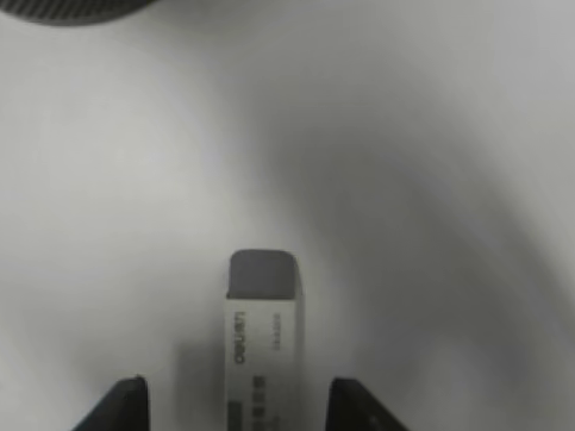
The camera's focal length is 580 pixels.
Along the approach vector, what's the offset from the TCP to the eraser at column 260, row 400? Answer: Approximately 1.4 cm.
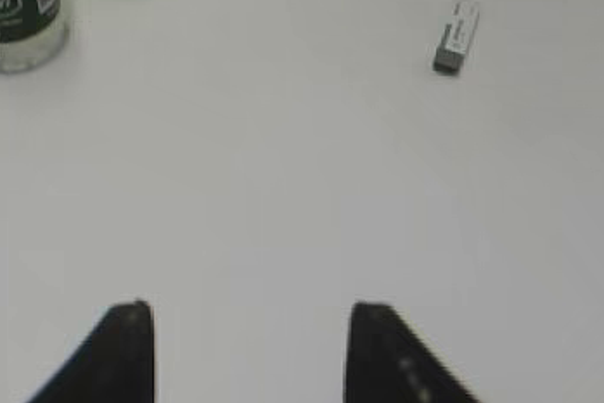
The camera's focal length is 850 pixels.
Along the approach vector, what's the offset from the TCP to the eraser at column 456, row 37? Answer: Approximately 40.6 cm.
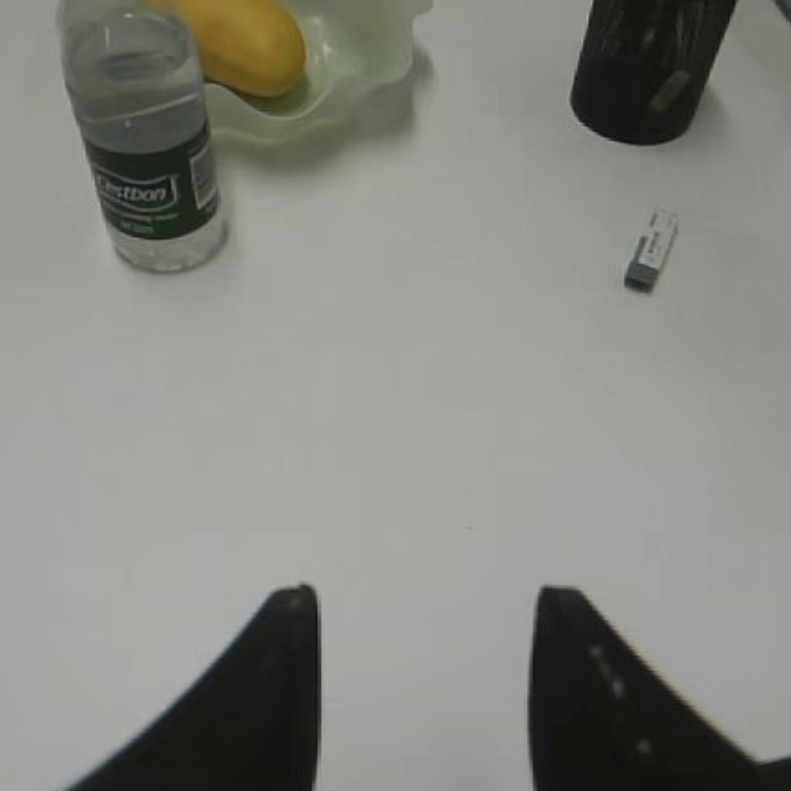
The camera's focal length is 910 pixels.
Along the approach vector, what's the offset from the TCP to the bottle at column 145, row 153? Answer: Approximately 33.2 cm.
